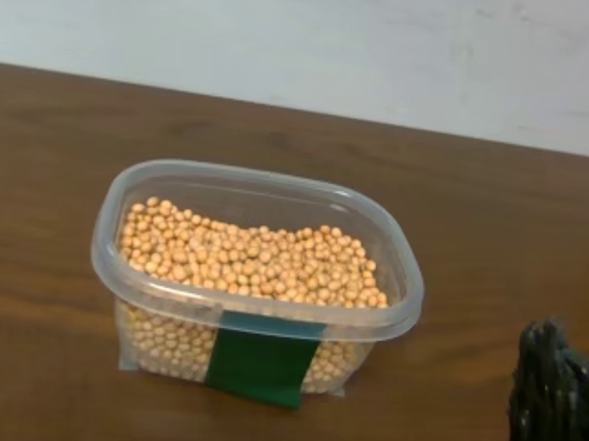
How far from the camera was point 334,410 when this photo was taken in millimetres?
313

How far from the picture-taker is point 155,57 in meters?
0.581

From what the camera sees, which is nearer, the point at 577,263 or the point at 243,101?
the point at 577,263

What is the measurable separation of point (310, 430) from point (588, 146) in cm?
56.1

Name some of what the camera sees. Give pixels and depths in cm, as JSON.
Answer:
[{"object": "green label", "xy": [267, 365], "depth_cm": 28.3}]

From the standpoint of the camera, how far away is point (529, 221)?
54.7cm

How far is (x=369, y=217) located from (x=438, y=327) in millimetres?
96

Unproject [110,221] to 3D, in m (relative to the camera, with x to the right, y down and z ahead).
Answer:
(-0.090, 0.001, 0.278)

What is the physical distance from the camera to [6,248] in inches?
13.62

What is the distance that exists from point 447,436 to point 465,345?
7.6 cm

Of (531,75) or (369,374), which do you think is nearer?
(369,374)

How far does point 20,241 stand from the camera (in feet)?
1.161

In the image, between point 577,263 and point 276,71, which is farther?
point 276,71

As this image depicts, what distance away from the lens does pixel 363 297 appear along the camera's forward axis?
0.980ft

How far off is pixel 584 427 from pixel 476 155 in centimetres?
58.7

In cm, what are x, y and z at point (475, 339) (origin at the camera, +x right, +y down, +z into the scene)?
(10.8, 7.3, 38.7)

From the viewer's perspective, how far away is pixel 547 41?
25.06 inches

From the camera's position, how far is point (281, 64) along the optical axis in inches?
23.87
